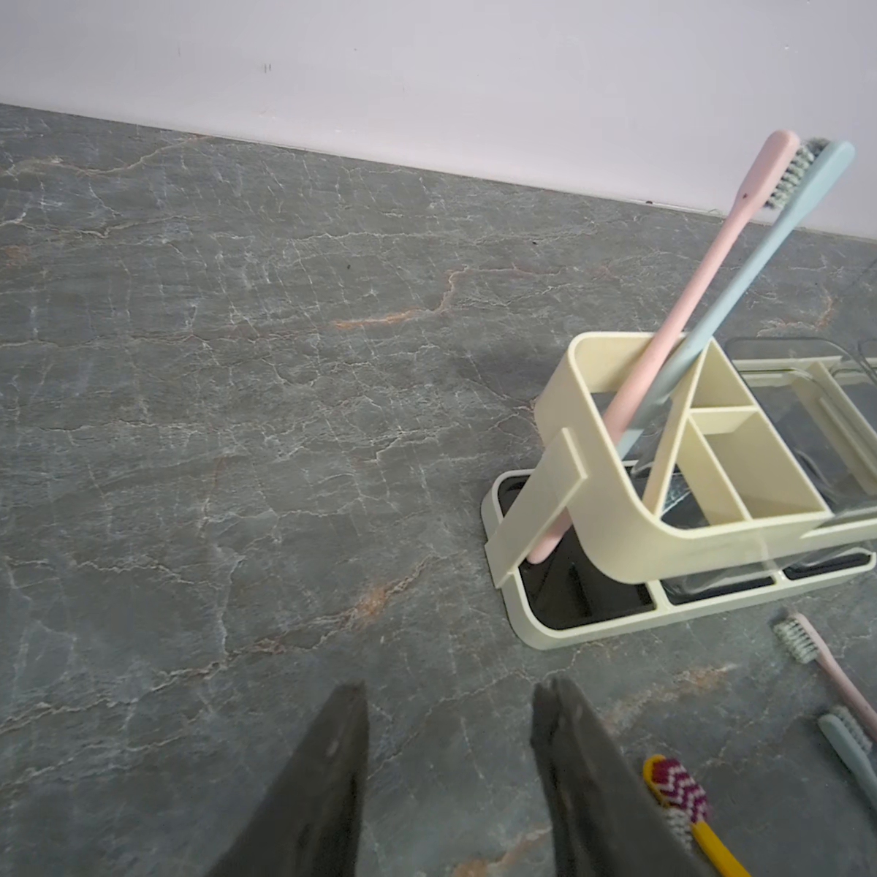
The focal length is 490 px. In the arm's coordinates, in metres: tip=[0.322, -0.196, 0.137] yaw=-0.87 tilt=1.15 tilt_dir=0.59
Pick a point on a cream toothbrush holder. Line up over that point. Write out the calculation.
Cream toothbrush holder: at (723, 541)
Where the gripper would land: (367, 780)
Error right in the image ≈ 0.091 m
Error up in the image ≈ 0.049 m
Image right, in the arm's axes = (cos(yaw), sin(yaw)) = (cos(-0.87), sin(-0.87)) = (0.645, -0.764)
Image up, in the arm's axes = (-sin(yaw), cos(yaw)) = (0.764, 0.645)
Move = error right × image right + error up × image up = 0.091 × (0.645, -0.764) + 0.049 × (0.764, 0.645) = (0.096, -0.038) m
Target = tip + move = (0.322, -0.196) + (0.096, -0.038) = (0.418, -0.234) m
Distance to move = √(0.096² + (-0.038)²) = 0.103 m
Lined up already (within 0.02 m)? 0.103 ≥ 0.02, so no
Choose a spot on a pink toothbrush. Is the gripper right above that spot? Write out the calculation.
Pink toothbrush: at (693, 291)
Where the gripper would land: (367, 780)
Error right in the image ≈ 0.091 m
Error up in the image ≈ 0.130 m
Image right, in the arm's axes = (cos(yaw), sin(yaw)) = (cos(-0.87), sin(-0.87)) = (0.645, -0.764)
Image up, in the arm's axes = (-sin(yaw), cos(yaw)) = (0.764, 0.645)
Move = error right × image right + error up × image up = 0.091 × (0.645, -0.764) + 0.130 × (0.764, 0.645) = (0.158, 0.014) m
Target = tip + move = (0.322, -0.196) + (0.158, 0.014) = (0.480, -0.182) m
Distance to move = √(0.158² + 0.014²) = 0.159 m
Lined up (within 0.02 m)? 0.159 ≥ 0.02, so no
